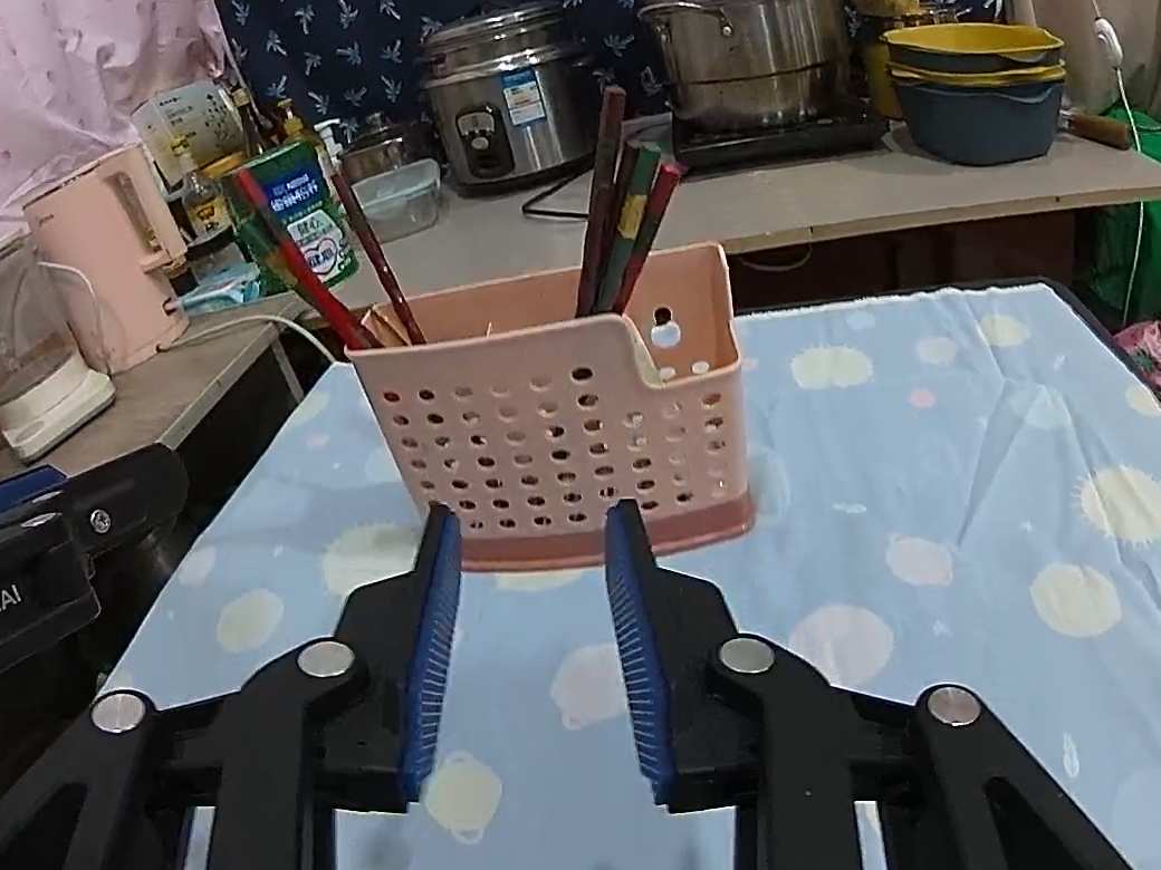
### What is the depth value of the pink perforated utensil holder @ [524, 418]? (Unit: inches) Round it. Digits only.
13

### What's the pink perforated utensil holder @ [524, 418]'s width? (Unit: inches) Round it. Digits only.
7

